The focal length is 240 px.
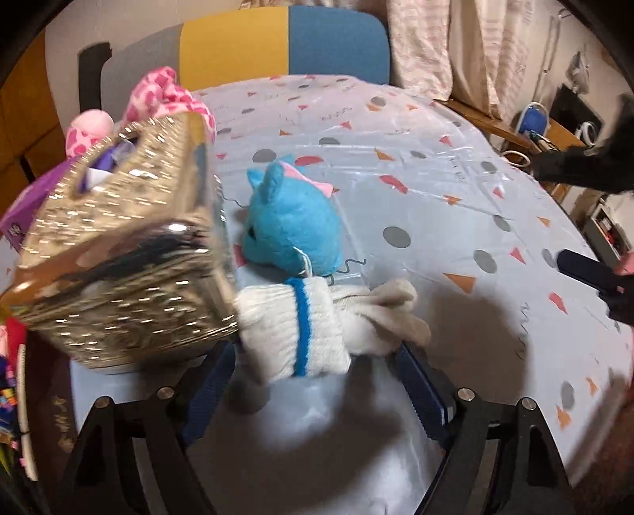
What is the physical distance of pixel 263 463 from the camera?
0.332 feet

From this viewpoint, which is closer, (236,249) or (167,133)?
(167,133)

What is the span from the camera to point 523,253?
0.217m

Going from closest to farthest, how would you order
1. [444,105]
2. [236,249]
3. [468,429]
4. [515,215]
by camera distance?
1. [468,429]
2. [236,249]
3. [515,215]
4. [444,105]

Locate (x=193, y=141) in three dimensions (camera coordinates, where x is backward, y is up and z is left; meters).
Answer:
(-0.109, 0.076, 0.068)

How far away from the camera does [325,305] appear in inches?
4.61

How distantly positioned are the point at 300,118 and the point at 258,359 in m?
0.421

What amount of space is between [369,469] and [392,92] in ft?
2.159

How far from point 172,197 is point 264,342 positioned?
0.248 ft

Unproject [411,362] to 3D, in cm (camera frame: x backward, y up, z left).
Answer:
(-9.4, -3.7, -4.1)

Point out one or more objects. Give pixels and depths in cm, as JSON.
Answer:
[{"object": "gold tissue box", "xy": [118, 258], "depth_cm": 6.3}, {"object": "blue plush", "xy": [293, 229], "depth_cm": 13.5}, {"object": "white glove", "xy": [305, 329], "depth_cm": 11.2}]

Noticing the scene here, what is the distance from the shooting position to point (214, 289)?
0.098m

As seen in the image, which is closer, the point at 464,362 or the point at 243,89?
the point at 464,362

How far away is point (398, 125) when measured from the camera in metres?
0.362

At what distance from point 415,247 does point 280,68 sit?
31.07 inches

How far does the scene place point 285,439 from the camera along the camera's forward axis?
0.365 ft

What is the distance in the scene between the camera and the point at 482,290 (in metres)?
0.182

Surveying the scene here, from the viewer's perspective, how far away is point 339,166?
27.6 cm
